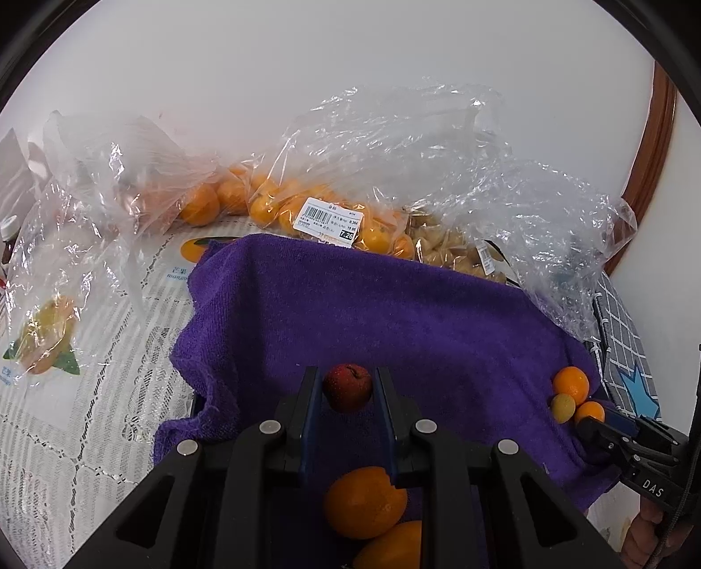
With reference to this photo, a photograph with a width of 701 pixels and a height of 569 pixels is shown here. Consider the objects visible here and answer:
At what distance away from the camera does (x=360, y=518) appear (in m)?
0.07

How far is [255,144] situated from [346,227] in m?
0.17

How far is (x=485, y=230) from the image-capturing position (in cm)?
26.3

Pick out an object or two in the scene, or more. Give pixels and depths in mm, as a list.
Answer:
- small red fruit (347,387): 110 mm

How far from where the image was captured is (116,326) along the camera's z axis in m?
0.13

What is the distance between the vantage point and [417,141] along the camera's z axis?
269mm

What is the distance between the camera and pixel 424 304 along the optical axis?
0.22 meters

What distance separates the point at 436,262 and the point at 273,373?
0.19 m

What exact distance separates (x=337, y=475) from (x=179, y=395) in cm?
9.1

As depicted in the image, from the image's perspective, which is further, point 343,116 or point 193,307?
point 343,116

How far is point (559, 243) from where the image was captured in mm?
251

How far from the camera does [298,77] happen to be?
0.25 m

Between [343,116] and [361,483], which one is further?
[343,116]

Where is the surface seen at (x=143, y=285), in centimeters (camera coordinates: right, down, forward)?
(-15.0, -0.3, 15.7)

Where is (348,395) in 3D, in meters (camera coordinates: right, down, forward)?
(-0.001, 0.047, 0.109)

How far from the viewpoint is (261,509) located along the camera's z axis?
44 mm

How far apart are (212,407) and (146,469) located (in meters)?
0.07

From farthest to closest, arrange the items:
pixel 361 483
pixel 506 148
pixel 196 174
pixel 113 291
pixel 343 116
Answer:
pixel 506 148, pixel 343 116, pixel 196 174, pixel 113 291, pixel 361 483
